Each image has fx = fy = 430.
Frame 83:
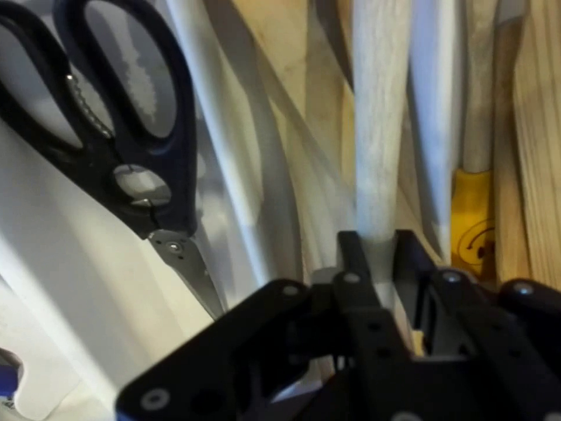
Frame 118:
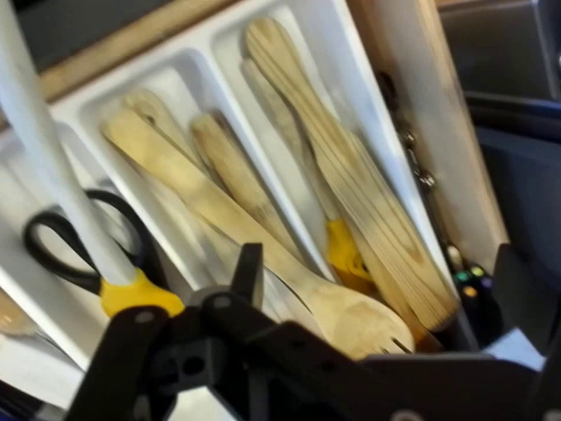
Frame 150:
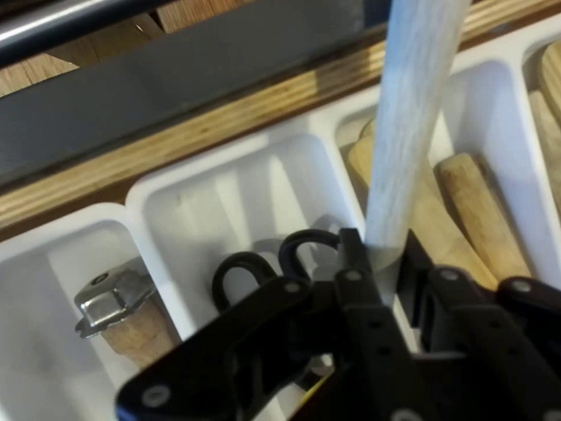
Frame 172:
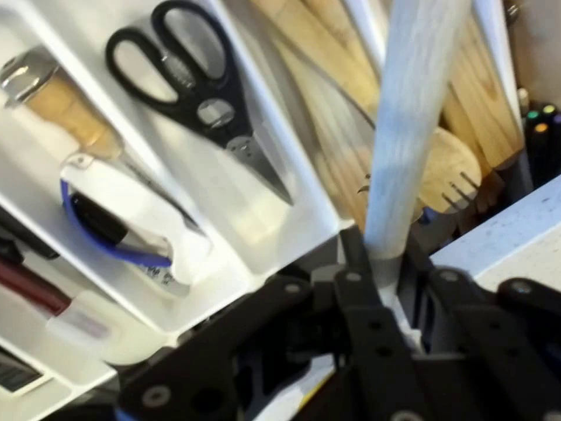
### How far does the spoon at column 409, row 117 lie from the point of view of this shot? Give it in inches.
4.3 in

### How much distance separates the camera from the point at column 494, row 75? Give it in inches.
13.7 in

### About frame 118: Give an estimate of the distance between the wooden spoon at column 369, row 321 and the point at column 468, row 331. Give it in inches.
4.2 in

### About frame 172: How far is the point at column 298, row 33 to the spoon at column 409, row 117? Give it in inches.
8.7 in

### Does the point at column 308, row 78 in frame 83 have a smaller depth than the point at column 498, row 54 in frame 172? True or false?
True

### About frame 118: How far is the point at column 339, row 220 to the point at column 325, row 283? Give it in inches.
2.2 in

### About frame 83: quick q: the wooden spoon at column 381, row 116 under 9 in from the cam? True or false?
True

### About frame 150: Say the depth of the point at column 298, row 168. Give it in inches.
8.9 in

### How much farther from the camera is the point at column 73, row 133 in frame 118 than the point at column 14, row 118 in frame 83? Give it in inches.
3.9 in

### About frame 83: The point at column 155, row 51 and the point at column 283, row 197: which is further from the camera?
The point at column 283, row 197

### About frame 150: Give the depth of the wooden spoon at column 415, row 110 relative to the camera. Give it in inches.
4.2 in

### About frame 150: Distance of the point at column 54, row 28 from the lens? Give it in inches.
5.9 in

